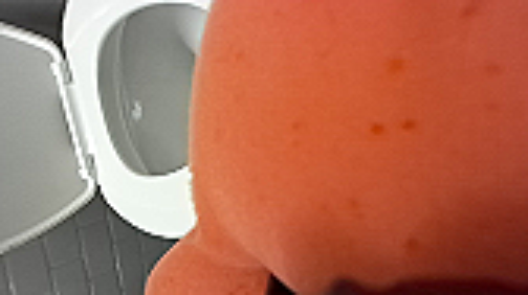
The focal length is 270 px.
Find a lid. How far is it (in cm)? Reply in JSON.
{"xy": [45, 183], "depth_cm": 45.9}
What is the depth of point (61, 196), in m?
0.470
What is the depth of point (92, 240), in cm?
77.2
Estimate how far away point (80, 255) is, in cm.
75.1
